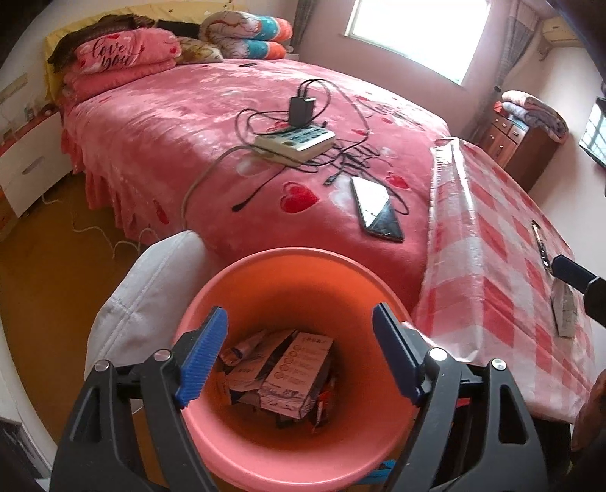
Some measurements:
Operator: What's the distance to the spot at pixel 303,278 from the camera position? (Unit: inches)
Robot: ~9.4 in.
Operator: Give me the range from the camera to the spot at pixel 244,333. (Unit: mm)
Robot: ~290 mm.
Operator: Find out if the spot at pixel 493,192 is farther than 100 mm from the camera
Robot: Yes.
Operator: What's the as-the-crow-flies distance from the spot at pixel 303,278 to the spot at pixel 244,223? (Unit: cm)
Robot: ~12.6 cm.
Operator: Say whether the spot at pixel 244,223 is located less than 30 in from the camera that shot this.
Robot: Yes.
